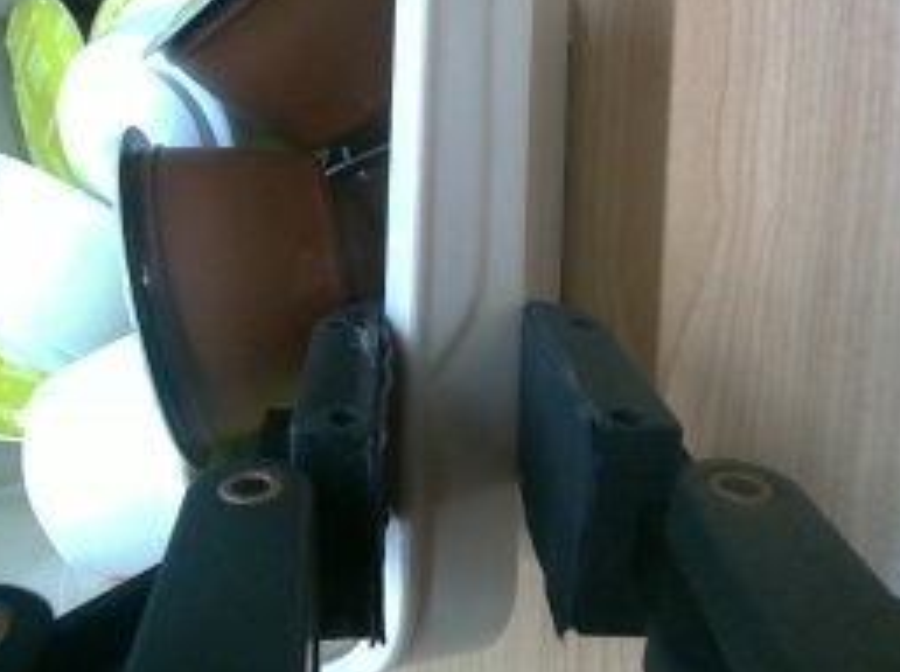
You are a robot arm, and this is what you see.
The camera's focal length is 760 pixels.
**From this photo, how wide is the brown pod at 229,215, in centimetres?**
2.5cm

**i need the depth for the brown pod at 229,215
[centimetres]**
9.0cm

